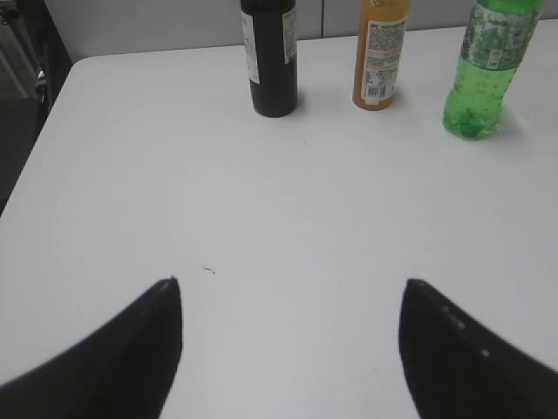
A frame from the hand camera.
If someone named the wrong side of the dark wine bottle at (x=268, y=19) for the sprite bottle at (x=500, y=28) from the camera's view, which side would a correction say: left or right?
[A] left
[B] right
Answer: B
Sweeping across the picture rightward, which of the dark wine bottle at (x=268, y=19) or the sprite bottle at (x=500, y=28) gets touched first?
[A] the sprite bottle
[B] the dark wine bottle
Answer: B
